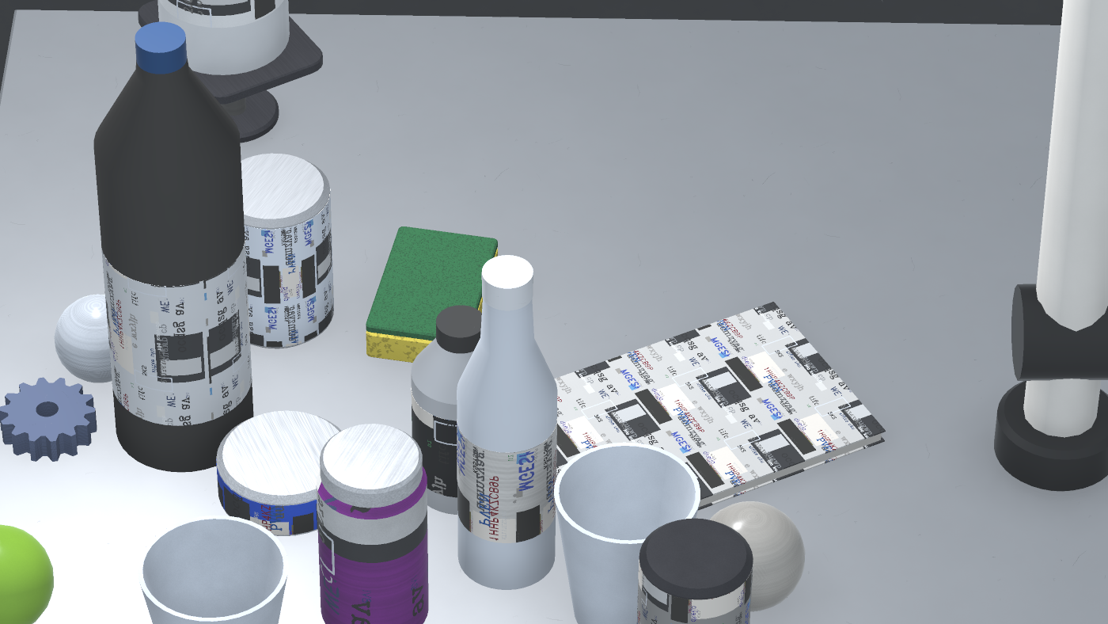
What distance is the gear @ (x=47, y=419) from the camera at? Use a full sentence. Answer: Seen from the camera, the gear @ (x=47, y=419) lies at a depth of 2.71 m.
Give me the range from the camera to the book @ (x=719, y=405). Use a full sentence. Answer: Seen from the camera, the book @ (x=719, y=405) lies at a depth of 2.74 m.
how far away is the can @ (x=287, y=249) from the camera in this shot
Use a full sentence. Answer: The estimated depth of the can @ (x=287, y=249) from the camera is 2.73 m.
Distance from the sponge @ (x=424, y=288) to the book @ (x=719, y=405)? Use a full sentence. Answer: The estimated distance from the sponge @ (x=424, y=288) to the book @ (x=719, y=405) is 0.21 m.
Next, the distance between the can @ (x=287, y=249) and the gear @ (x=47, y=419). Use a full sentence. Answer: Going straight from the can @ (x=287, y=249) to the gear @ (x=47, y=419) covers 0.19 m.
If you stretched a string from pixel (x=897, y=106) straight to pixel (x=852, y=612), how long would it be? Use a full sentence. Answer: Pixel (x=852, y=612) lies at a distance from pixel (x=897, y=106) of about 0.50 m.
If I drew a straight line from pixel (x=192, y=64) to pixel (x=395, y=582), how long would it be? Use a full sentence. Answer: Taking depth into account, pixel (x=192, y=64) and pixel (x=395, y=582) are 0.49 m apart.
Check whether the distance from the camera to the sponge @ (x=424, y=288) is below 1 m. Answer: No
